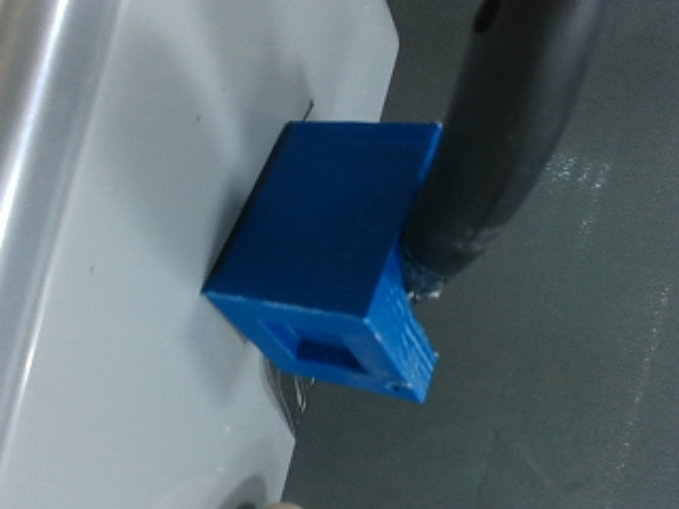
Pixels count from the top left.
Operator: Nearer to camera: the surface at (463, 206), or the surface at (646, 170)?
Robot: The surface at (463, 206) sits closer.
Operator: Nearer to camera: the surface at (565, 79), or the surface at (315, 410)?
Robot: The surface at (565, 79) sits closer.
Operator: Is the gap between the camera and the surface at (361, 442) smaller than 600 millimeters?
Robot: Yes.
